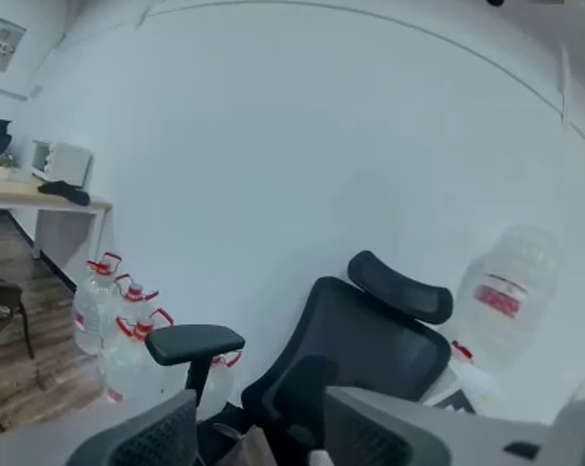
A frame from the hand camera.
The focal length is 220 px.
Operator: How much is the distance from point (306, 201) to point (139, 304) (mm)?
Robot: 827 millimeters
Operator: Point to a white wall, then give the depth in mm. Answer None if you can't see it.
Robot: (374, 123), 863 millimeters
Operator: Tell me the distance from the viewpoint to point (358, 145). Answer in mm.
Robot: 867 millimeters
